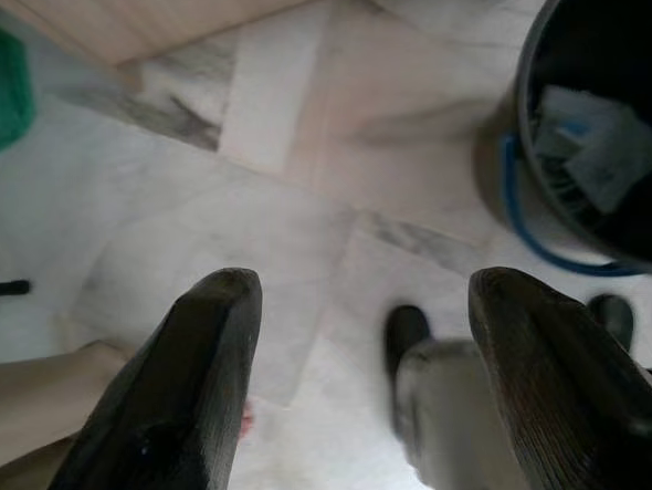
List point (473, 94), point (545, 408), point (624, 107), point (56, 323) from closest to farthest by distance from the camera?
point (545, 408) → point (624, 107) → point (473, 94) → point (56, 323)

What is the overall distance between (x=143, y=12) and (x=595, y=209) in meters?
0.609

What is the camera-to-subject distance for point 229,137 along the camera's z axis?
0.670m

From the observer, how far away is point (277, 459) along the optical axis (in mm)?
654

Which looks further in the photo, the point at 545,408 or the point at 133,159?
the point at 133,159

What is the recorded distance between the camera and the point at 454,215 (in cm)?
63.5

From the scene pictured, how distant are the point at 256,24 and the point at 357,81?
171mm

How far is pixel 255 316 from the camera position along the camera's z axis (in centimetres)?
9.4

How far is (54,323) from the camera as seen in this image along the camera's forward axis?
717 mm

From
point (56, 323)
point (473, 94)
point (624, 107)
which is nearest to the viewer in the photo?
point (624, 107)

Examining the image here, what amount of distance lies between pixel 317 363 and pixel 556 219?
39.7cm

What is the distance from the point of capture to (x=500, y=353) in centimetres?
8.3

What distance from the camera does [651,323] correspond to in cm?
60.6

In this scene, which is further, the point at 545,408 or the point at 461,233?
the point at 461,233

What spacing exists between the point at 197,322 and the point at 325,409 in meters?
0.620

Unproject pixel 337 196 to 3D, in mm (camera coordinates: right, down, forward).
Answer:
(17, -70, 653)

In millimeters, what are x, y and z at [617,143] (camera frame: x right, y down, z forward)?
(379, -132, 577)

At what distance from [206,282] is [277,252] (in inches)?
22.66

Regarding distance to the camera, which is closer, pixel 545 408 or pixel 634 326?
pixel 545 408

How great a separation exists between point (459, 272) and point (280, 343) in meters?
0.277

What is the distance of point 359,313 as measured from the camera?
646mm

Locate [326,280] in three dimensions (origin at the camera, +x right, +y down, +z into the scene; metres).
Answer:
(0.001, 0.052, 0.652)

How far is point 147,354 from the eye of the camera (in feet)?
0.214
